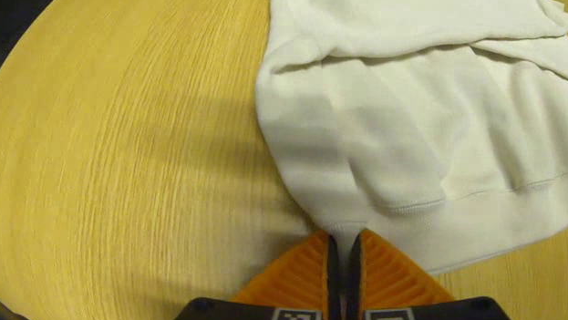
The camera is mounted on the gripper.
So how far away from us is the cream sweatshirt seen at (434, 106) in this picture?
17.7 cm
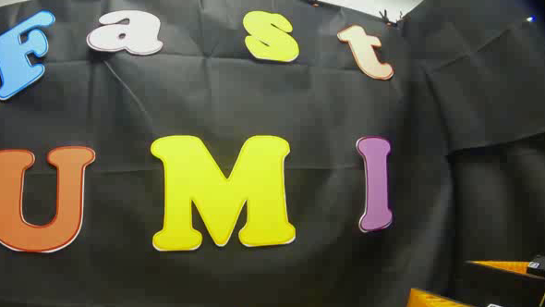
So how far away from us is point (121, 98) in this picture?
65.5 cm
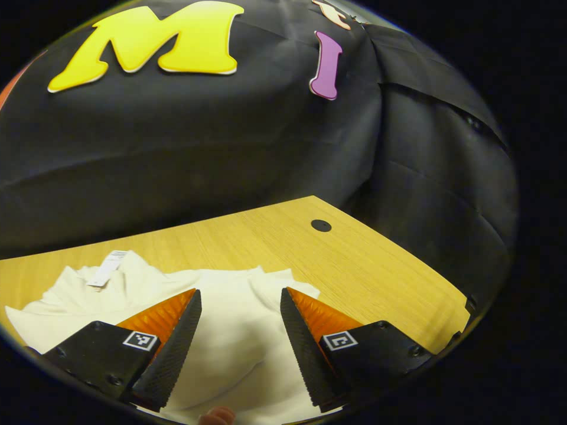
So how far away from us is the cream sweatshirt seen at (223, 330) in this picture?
16.6 cm
